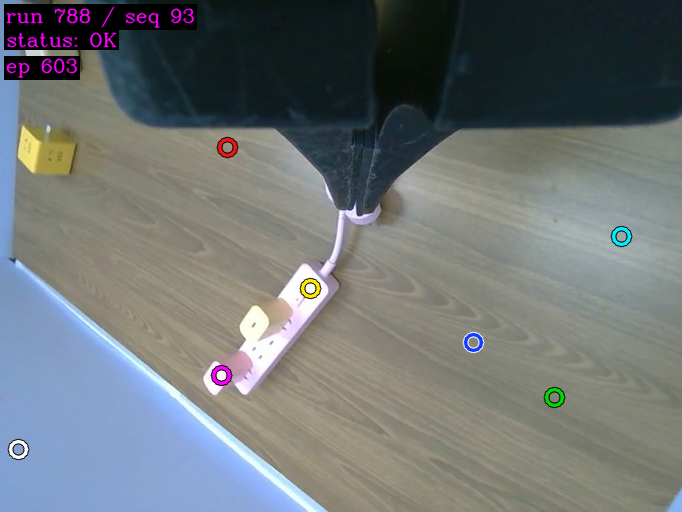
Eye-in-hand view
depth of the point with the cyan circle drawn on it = 32.3 centimetres.
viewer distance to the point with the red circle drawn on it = 52.4 centimetres.
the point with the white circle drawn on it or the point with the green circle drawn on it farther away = The point with the white circle drawn on it.
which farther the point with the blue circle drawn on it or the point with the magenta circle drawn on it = The point with the magenta circle drawn on it.
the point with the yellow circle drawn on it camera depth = 44.8 centimetres.
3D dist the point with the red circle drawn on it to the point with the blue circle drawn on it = 36.8 centimetres.
